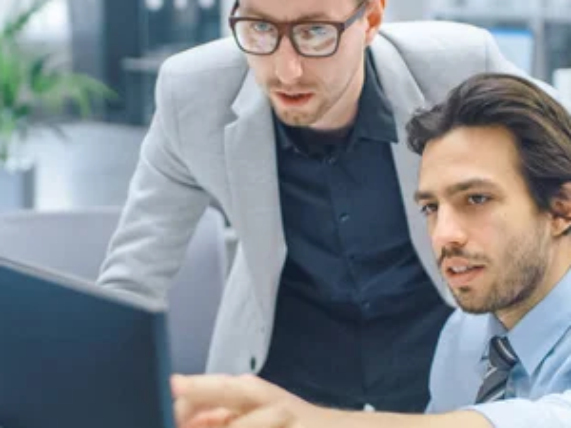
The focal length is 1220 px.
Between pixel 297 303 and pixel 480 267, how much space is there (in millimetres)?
589

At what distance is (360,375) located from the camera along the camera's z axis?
179 cm

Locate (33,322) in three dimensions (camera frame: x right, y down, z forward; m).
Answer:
(-0.16, 0.07, 0.81)

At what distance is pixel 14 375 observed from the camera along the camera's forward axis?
0.85 meters

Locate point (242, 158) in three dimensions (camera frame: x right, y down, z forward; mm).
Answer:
(-59, -77, 1714)

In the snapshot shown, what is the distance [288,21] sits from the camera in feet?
4.54

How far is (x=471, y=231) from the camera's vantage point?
127cm

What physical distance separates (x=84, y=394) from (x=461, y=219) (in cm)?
60

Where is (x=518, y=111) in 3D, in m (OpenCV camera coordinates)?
(0.24, -0.11, 1.27)

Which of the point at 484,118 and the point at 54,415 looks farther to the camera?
the point at 484,118

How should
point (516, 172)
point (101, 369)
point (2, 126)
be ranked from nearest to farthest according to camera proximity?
1. point (101, 369)
2. point (516, 172)
3. point (2, 126)

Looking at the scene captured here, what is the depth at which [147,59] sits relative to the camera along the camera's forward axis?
406 inches

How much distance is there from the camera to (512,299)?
49.8 inches

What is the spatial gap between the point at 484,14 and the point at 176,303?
9.42 ft

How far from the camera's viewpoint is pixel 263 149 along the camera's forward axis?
5.63ft

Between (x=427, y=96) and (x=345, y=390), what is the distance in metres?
0.45

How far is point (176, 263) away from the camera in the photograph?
1729 mm

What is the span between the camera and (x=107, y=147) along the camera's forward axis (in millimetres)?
9817

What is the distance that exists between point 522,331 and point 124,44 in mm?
9653

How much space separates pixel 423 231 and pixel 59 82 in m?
4.36

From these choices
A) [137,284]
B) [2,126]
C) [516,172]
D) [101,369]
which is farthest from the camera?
[2,126]

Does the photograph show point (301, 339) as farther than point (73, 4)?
No

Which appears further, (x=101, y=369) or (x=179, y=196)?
(x=179, y=196)
